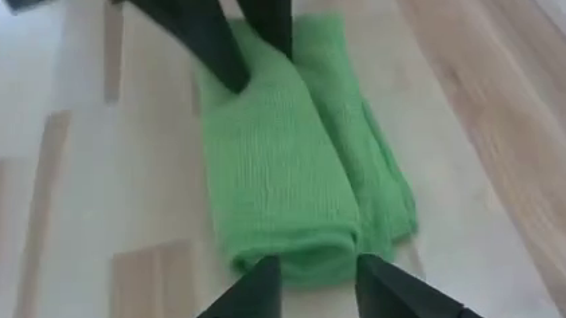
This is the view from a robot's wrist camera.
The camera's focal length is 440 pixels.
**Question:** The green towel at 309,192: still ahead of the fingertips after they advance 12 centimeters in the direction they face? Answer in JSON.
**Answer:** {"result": false}

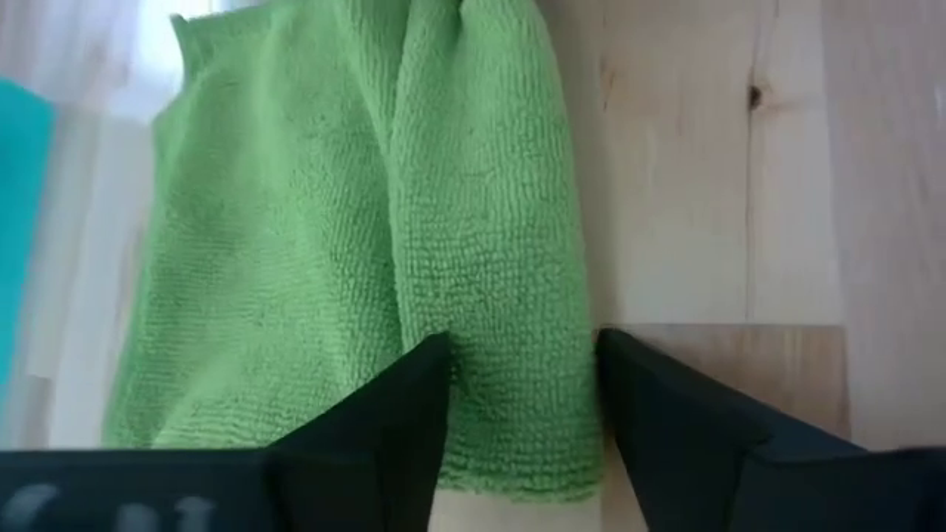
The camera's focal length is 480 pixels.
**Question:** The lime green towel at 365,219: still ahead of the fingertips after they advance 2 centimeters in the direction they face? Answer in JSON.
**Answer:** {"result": true}

